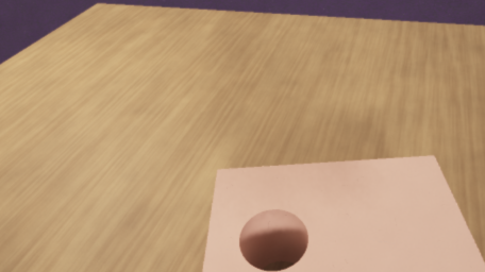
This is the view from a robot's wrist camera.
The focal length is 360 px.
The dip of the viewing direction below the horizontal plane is 42°.
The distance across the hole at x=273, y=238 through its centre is 0.039 m.
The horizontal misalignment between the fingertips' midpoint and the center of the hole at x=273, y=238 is 0.065 m.
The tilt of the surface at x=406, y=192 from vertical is 90°.
